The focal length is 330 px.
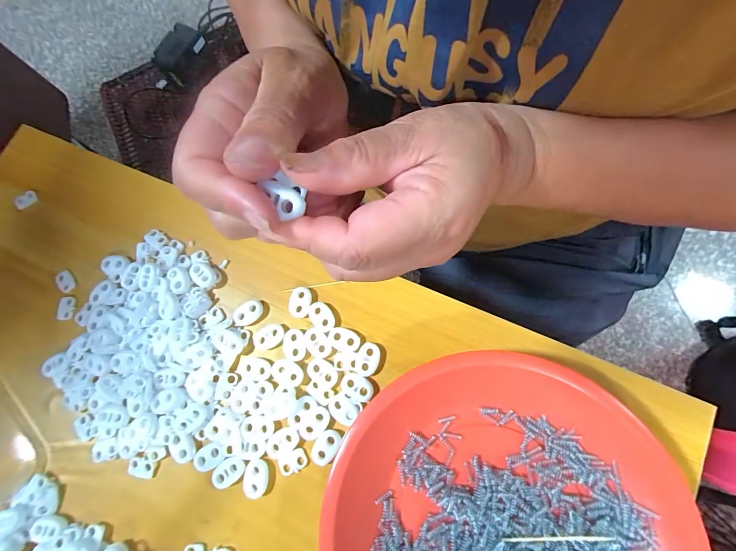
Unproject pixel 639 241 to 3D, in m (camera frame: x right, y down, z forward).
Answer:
(0.243, -0.031, 0.298)

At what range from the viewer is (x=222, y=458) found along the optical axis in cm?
22.2

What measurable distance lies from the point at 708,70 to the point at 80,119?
1.336m

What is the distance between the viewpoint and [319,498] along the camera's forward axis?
213mm

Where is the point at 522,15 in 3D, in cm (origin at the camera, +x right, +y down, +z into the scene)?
(6.1, -10.2, 13.0)

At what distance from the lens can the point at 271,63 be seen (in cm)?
14.4

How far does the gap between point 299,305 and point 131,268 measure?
0.136 meters

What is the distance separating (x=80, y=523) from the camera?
0.227 metres

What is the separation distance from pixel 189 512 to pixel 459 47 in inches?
12.28

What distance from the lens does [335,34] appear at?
18.3 centimetres

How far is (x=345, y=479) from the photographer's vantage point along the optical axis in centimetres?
19.1

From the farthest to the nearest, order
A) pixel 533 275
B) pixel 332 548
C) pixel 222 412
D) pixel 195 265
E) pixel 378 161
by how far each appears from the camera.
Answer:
pixel 533 275 → pixel 195 265 → pixel 222 412 → pixel 332 548 → pixel 378 161

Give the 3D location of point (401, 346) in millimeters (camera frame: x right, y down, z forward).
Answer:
(23, 49, 231)

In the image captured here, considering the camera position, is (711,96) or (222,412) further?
(222,412)

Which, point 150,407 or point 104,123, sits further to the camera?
point 104,123

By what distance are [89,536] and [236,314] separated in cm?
17.1

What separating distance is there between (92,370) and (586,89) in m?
0.352

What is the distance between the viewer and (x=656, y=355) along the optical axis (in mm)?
701

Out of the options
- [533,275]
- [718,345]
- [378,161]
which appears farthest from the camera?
[718,345]

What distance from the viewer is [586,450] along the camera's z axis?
0.198 m

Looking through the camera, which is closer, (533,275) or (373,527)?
(373,527)

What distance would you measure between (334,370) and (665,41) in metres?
0.228

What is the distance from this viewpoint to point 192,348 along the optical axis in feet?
0.778
